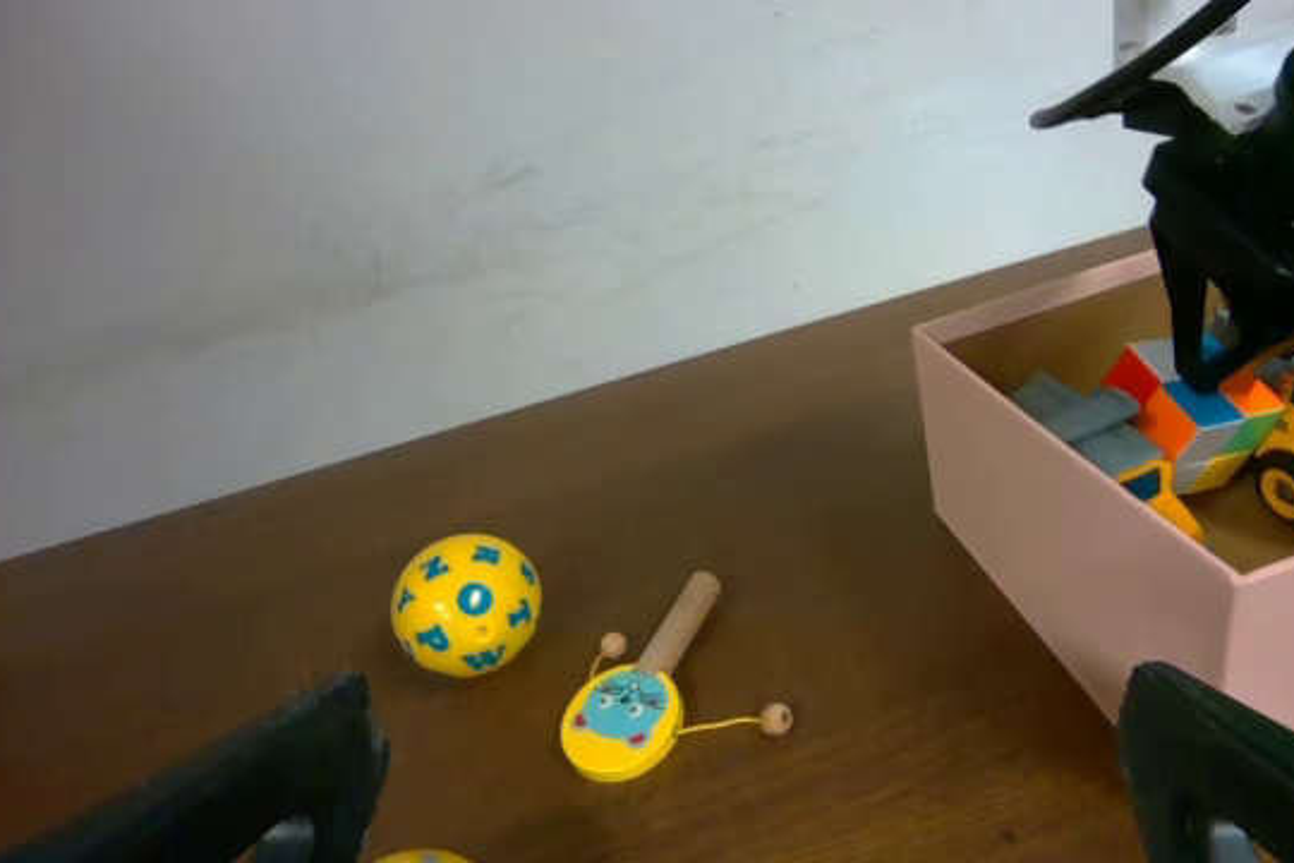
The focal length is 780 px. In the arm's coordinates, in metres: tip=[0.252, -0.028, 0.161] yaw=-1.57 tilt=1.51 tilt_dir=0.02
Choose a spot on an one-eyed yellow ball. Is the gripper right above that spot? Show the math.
One-eyed yellow ball: at (470, 586)
Going straight down, the gripper lands: below the image
Offset right in the image ≈ -0.150 m
Offset up in the image ≈ 0.189 m
Image right, in the arm's axes = (cos(yaw), sin(yaw)) = (cos(-1.57), sin(-1.57)) = (0.001, -1.000)
Image up, in the arm's axes = (-sin(yaw), cos(yaw)) = (1.000, 0.001)
Move = offset right · image right + offset up · image up = -0.150 · (0.001, -1.000) + 0.189 · (1.000, 0.001) = (0.189, 0.150) m
Target = tip + move = (0.252, -0.028) + (0.189, 0.150) = (0.441, 0.122) m
Distance to move = √(0.189² + 0.150²) = 0.241 m
Lined up (within 0.02 m)? 0.241 ≥ 0.02, so no
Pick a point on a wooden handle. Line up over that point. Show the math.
Wooden handle: at (684, 622)
Going straight down, the gripper lands: below the image
Offset right in the image ≈ -0.068 m
Offset up in the image ≈ 0.194 m
Image right, in the arm's axes = (cos(yaw), sin(yaw)) = (cos(-1.57), sin(-1.57)) = (0.001, -1.000)
Image up, in the arm's axes = (-sin(yaw), cos(yaw)) = (1.000, 0.001)
Move = offset right · image right + offset up · image up = -0.068 · (0.001, -1.000) + 0.194 · (1.000, 0.001) = (0.194, 0.068) m
Target = tip + move = (0.252, -0.028) + (0.194, 0.068) = (0.446, 0.040) m
Distance to move = √(0.194² + 0.068²) = 0.206 m
Lined up before the move (within 0.02 m)? 0.206 ≥ 0.02, so no
